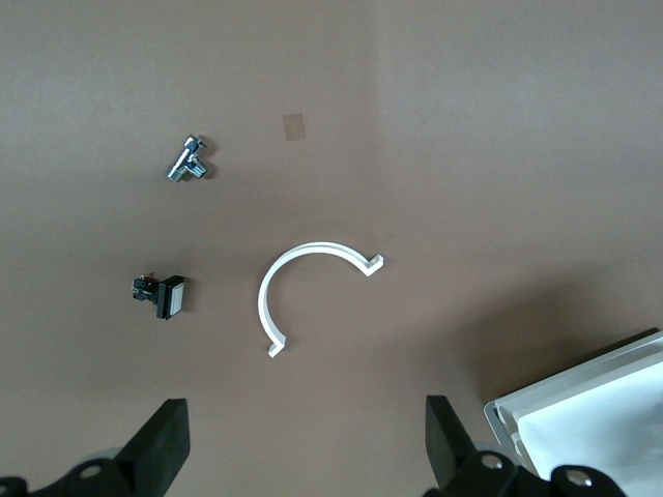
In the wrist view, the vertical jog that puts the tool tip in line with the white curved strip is 0.016m up.
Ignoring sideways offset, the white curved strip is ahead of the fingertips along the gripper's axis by 0.341m.
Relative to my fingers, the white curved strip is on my right.
